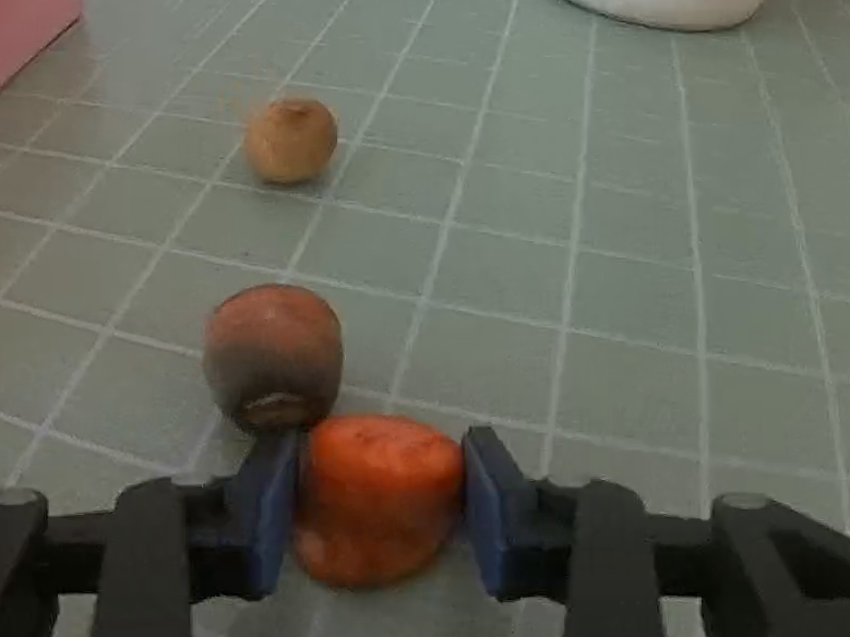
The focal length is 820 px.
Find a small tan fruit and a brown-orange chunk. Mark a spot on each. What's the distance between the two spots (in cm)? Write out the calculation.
Small tan fruit: at (292, 140), depth ≈ 23.4 cm
Brown-orange chunk: at (274, 358), depth ≈ 15.7 cm
Offset across the image ≈ 5.4 cm
Depth offset = 23.4 − 15.7 = 7.7 cm
Straight-line distance = √(offset across the image² + depth offset²) = √(5.4² + 7.7²) = 9.4 cm
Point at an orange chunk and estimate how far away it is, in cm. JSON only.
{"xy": [380, 497], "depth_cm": 12.4}
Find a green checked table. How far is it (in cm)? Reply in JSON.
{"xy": [781, 279], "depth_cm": 22.1}
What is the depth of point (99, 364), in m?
0.190
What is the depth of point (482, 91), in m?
0.296
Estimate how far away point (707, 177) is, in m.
0.259
